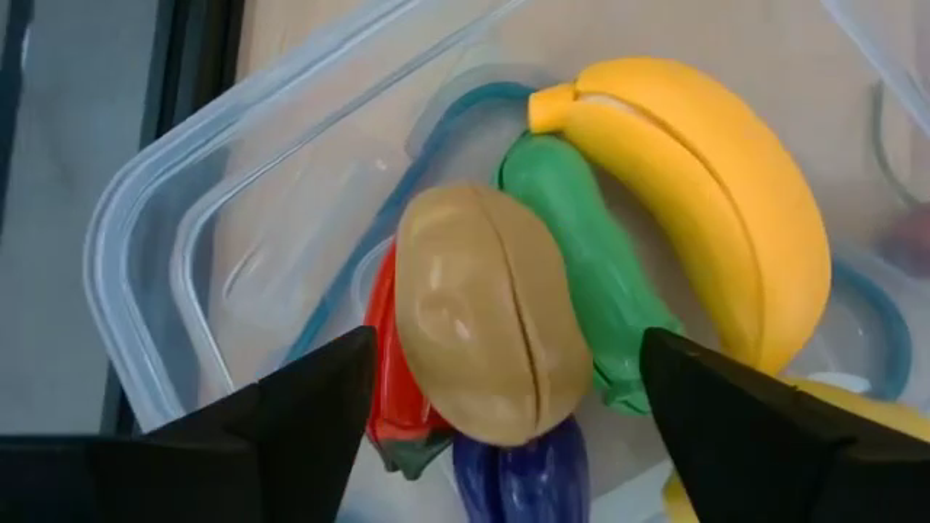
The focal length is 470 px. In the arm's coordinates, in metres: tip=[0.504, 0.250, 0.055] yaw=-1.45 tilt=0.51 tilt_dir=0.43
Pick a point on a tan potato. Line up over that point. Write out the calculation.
Tan potato: at (496, 349)
Going straight down, the gripper lands at: (512, 348)
Offset right in the picture ≈ -0.002 m
Offset up in the picture ≈ 0.000 m
Picture right, in the arm's axes = (cos(yaw), sin(yaw)) = (cos(-1.45), sin(-1.45)) = (0.121, -0.993)
Picture up, in the arm's axes = (-sin(yaw), cos(yaw)) = (0.993, 0.121)
Move = offset right × picture right + offset up × picture up = -0.002 × (0.121, -0.993) + 0.000 × (0.993, 0.121) = (0.000, 0.002) m
Target = tip + move = (0.504, 0.250) + (0.000, 0.002) = (0.504, 0.252) m
Distance to move = √(0.000² + 0.002²) = 0.002 m
Lined up before moving (within 0.02 m)? 0.002 < 0.02, so yes
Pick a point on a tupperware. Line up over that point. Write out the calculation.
Tupperware: at (243, 223)
Going straight down, the gripper lands at: (512, 348)
Offset right in the picture ≈ -0.102 m
Offset up in the picture ≈ 0.044 m
Picture right, in the arm's axes = (cos(yaw), sin(yaw)) = (cos(-1.45), sin(-1.45)) = (0.121, -0.993)
Picture up, in the arm's axes = (-sin(yaw), cos(yaw)) = (0.993, 0.121)
Move = offset right × picture right + offset up × picture up = -0.102 × (0.121, -0.993) + 0.044 × (0.993, 0.121) = (0.031, 0.107) m
Target = tip + move = (0.504, 0.250) + (0.031, 0.107) = (0.535, 0.357) m
Distance to move = √(0.031² + 0.107²) = 0.111 m
Lined up before moving (within 0.02 m)? 0.111 ≥ 0.02, so no
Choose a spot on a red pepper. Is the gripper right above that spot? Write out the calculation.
Red pepper: at (409, 430)
Going straight down, the gripper lands at: (512, 348)
Offset right in the picture ≈ -0.027 m
Offset up in the picture ≈ -0.021 m
Picture right, in the arm's axes = (cos(yaw), sin(yaw)) = (cos(-1.45), sin(-1.45)) = (0.121, -0.993)
Picture up, in the arm's axes = (-sin(yaw), cos(yaw)) = (0.993, 0.121)
Move = offset right × picture right + offset up × picture up = -0.027 × (0.121, -0.993) + (-0.021) × (0.993, 0.121) = (-0.024, 0.024) m
Target = tip + move = (0.504, 0.250) + (-0.024, 0.024) = (0.480, 0.274) m
Distance to move = √((-0.024)² + 0.024²) = 0.034 m
Lined up (within 0.02 m)? 0.034 ≥ 0.02, so no
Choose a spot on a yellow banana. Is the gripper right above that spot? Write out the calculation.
Yellow banana: at (657, 122)
Going straight down, the gripper lands at: (512, 348)
Offset right in the picture ≈ 0.037 m
Offset up in the picture ≈ 0.055 m
Picture right, in the arm's axes = (cos(yaw), sin(yaw)) = (cos(-1.45), sin(-1.45)) = (0.121, -0.993)
Picture up, in the arm's axes = (-sin(yaw), cos(yaw)) = (0.993, 0.121)
Move = offset right × picture right + offset up × picture up = 0.037 × (0.121, -0.993) + 0.055 × (0.993, 0.121) = (0.059, -0.030) m
Target = tip + move = (0.504, 0.250) + (0.059, -0.030) = (0.563, 0.220) m
Distance to move = √(0.059² + (-0.030)²) = 0.066 m
Lined up (within 0.02 m)? 0.066 ≥ 0.02, so no
